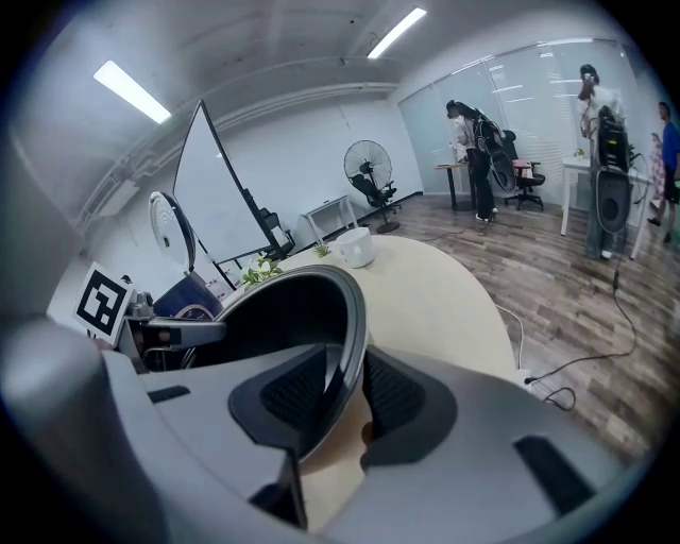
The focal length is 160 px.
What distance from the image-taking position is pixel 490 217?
1625mm

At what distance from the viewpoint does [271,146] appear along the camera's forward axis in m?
2.359

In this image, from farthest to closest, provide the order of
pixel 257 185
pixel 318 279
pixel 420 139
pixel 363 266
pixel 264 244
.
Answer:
pixel 420 139
pixel 257 185
pixel 264 244
pixel 363 266
pixel 318 279

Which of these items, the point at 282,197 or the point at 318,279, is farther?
the point at 282,197

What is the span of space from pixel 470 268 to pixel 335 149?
3136 millimetres

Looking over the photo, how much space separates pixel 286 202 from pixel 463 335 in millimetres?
3223

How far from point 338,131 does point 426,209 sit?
2.367 m

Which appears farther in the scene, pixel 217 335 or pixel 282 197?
pixel 282 197

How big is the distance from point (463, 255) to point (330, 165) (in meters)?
2.830

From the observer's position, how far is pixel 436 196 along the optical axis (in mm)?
3285

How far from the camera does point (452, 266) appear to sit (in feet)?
1.046

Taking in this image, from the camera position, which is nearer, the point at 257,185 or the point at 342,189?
the point at 257,185

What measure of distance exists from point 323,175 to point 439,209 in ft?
7.410

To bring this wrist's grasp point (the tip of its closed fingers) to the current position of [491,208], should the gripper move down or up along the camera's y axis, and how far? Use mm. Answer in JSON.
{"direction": "up", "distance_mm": 834}

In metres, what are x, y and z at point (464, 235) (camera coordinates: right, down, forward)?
(1.390, -0.383, 1.624)

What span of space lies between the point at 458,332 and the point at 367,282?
230 mm

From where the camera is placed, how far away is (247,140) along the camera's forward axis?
2171 millimetres

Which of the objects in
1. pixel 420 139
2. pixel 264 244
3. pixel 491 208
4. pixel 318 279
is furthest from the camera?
pixel 420 139

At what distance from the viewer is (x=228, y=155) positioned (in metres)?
2.148

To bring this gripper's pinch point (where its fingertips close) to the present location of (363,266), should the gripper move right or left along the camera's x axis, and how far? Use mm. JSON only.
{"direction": "right", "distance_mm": 55}

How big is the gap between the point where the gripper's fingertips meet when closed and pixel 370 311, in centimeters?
21.1

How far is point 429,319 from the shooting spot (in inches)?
9.57

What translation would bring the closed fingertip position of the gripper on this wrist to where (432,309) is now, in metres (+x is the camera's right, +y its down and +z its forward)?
(0.157, 0.020, 0.148)

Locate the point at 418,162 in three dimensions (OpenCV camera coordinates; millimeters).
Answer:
(1737, -2584, 3310)

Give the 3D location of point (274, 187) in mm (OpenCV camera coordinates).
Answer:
(-1337, -1491, 2648)

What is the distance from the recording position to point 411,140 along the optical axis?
3.066 metres

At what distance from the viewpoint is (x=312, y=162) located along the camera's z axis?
2.717 metres
